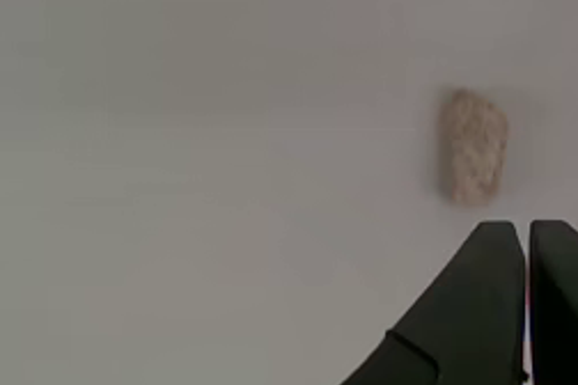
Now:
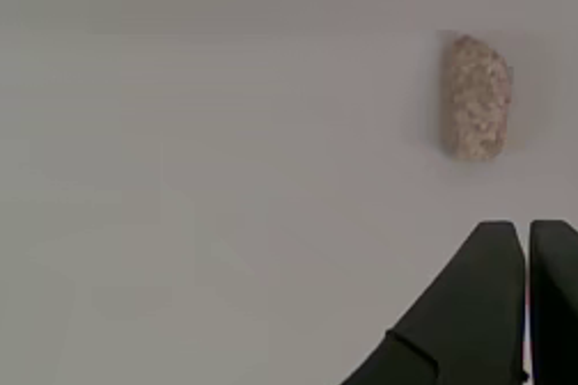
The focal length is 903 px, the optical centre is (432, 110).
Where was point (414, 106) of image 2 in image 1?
[413, 155]
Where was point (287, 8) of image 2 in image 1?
[293, 63]
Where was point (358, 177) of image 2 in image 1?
[361, 223]
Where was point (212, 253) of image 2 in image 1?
[219, 295]
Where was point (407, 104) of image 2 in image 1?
[407, 153]
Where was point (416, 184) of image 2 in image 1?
[416, 229]
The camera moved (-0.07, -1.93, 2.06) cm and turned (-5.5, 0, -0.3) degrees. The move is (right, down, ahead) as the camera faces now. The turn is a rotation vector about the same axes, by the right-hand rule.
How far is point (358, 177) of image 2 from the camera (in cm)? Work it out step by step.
In image 1: (361, 223)
Lens distortion: small
Without the rotation = (361, 223) rotated by (5.5, 0, 0.3) degrees = (361, 135)
Parallax in y = 135 - 177 = -42 px
Pixels from centre = 135 - 110 = 25 px
Depth = (focal length * move down - pixels from centre * move ahead) / parallax = (903 * (-1.93) - 25 * 2.06) / (-42) = (-1742.79 - 51.5) / (-42) = -1794.29 / (-42) = 42.7 cm
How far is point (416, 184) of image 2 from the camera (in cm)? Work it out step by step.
In image 1: (416, 229)
Lens distortion: small
Without the rotation = (416, 229) rotated by (5.5, 0, 0.3) degrees = (416, 142)
Parallax in y = 142 - 184 = -42 px
Pixels from centre = 142 - 110 = 32 px
Depth = (focal length * move down - pixels from centre * move ahead) / parallax = (903 * (-1.93) - 32 * 2.06) / (-42) = (-1742.79 - 65.92) / (-42) = -1808.71 / (-42) = 43.1 cm
